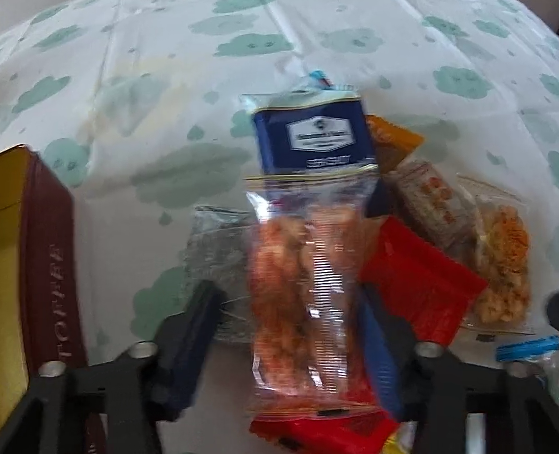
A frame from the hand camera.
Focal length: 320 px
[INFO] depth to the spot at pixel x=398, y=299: 123 millimetres
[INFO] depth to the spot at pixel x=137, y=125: 200 millimetres
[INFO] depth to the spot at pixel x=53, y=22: 292 millimetres
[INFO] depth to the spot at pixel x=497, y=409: 58 millimetres
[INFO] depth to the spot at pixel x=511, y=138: 209 millimetres
